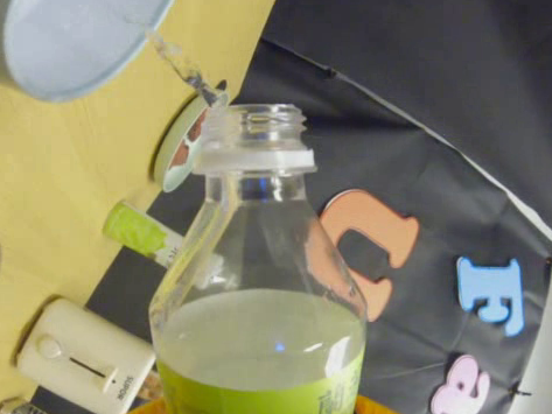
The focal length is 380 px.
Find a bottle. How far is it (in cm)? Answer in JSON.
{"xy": [259, 303], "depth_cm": 9.7}
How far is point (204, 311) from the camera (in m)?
0.097
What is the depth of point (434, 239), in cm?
101.6
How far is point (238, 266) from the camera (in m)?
0.100
